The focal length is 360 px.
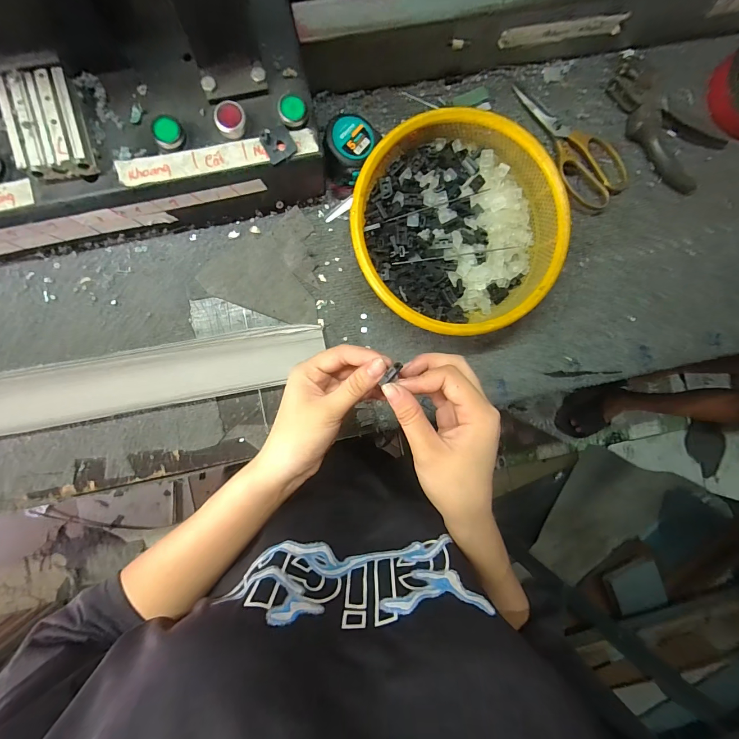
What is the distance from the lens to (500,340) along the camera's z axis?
47.3 centimetres

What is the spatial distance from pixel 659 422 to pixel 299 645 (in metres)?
2.083

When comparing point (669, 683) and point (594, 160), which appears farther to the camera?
point (669, 683)

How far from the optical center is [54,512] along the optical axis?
136.1 cm

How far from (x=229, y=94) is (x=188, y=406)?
0.333 metres

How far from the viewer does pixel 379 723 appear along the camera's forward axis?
16.8 cm

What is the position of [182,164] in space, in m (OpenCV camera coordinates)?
(-0.185, -0.200, 0.357)

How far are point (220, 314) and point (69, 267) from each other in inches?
7.17

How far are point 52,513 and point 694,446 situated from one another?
2.839 metres

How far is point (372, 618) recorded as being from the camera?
22.5cm

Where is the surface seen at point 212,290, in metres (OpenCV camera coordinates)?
(-0.191, -0.095, 0.434)

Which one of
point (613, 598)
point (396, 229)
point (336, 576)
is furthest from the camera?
point (613, 598)

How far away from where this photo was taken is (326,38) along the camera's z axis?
381 millimetres

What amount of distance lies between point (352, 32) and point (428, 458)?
43.7 centimetres

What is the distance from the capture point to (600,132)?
507 millimetres

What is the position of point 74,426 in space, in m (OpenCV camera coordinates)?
(-0.357, 0.070, 0.423)

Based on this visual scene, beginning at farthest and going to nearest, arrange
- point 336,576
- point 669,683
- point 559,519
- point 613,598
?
1. point 559,519
2. point 613,598
3. point 669,683
4. point 336,576

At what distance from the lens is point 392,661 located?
0.195 meters

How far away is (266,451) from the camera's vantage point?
274 millimetres

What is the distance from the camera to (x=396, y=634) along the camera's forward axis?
8.25 inches

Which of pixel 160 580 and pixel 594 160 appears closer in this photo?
pixel 160 580

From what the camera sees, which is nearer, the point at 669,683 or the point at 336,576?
the point at 336,576

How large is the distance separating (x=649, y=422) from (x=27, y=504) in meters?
2.171
